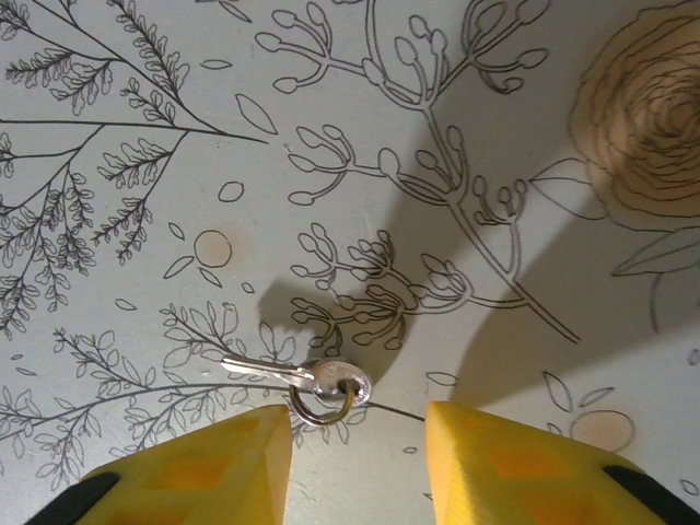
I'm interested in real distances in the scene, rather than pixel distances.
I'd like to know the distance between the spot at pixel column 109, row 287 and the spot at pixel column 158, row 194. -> 2.7 cm.
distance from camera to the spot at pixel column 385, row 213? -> 8.9 cm.
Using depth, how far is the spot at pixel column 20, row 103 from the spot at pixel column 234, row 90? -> 5.3 cm.
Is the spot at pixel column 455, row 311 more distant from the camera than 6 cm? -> Yes.
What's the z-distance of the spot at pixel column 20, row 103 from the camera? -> 9.7 cm.
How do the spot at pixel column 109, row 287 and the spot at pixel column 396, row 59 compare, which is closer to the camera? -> The spot at pixel column 396, row 59.
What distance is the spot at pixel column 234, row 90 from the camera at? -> 8.9 cm.
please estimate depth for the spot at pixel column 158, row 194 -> 9.6 cm.
